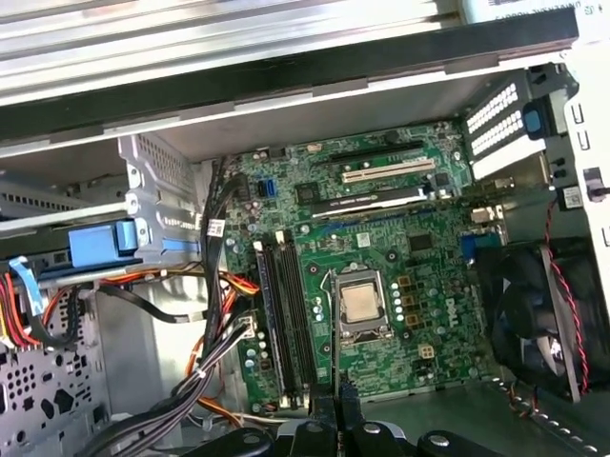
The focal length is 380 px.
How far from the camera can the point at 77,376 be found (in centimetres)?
34.3

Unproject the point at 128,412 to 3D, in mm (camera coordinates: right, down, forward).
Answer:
(-172, 178, 369)

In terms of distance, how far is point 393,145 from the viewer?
356mm

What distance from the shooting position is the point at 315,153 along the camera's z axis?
361 mm

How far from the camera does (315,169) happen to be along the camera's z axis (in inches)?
14.17

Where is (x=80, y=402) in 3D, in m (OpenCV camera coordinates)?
(-0.203, 0.155, 0.342)

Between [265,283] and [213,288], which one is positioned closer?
[213,288]

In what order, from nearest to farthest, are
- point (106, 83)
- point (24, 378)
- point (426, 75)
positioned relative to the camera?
point (426, 75) → point (24, 378) → point (106, 83)

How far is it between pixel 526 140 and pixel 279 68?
180mm

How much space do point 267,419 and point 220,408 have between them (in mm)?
44

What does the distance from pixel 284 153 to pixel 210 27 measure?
0.504 feet

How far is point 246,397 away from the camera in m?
0.35

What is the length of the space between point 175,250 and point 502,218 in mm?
267

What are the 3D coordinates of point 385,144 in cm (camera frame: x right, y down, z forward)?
(7.8, -8.4, 36.0)

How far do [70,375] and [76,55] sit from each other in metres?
0.31

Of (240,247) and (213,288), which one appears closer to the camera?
(213,288)

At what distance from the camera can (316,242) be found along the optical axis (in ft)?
1.17

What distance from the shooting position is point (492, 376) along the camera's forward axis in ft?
1.14

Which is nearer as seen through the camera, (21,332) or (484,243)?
(21,332)

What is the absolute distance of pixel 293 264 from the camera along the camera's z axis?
1.148 ft

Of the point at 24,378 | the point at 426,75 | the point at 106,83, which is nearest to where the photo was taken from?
the point at 426,75

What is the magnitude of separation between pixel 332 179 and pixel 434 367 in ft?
0.65

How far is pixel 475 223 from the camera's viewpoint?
351 mm
